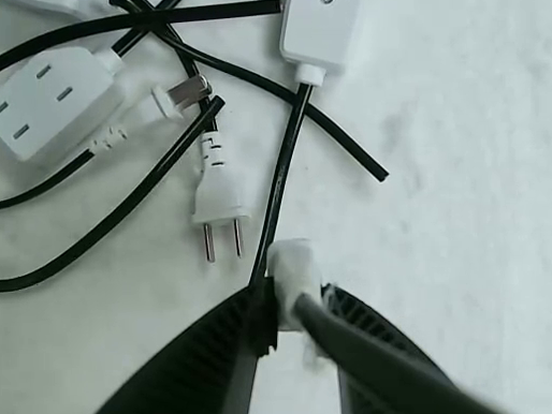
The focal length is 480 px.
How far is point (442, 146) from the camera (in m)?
0.20
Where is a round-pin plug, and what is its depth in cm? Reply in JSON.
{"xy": [220, 195], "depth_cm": 19.9}
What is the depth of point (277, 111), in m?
0.20
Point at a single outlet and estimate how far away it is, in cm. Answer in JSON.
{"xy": [322, 8], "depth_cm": 18.2}
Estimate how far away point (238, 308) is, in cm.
12.0
